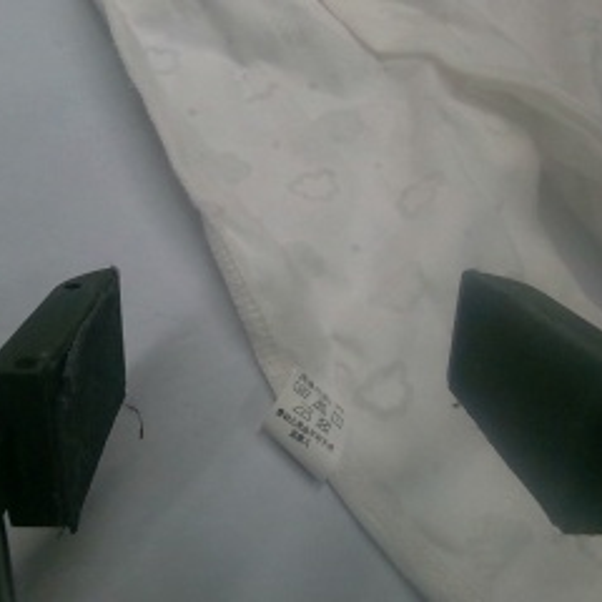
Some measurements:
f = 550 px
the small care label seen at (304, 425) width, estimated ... 20 mm
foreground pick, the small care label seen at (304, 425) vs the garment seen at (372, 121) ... The small care label
